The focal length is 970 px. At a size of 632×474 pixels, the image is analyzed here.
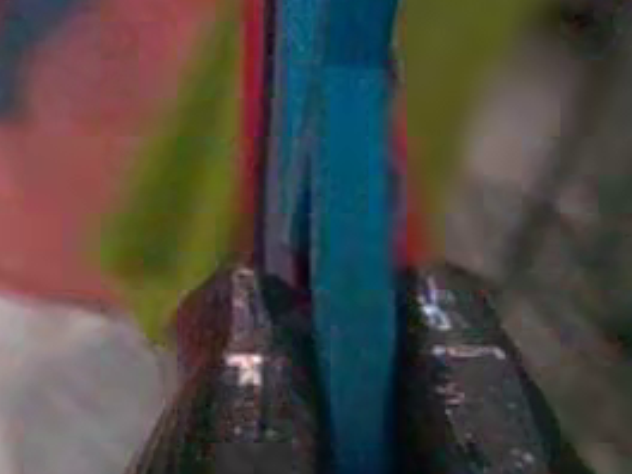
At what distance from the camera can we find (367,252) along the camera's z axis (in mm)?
79

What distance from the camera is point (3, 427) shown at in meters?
0.88

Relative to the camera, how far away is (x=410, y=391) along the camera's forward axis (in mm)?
72

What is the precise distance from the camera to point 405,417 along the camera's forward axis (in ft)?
0.24

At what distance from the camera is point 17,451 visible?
0.86 m

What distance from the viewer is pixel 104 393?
3.034 ft

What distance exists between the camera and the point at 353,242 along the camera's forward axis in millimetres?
79

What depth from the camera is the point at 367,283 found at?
7.8 centimetres

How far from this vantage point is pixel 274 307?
7.8 centimetres
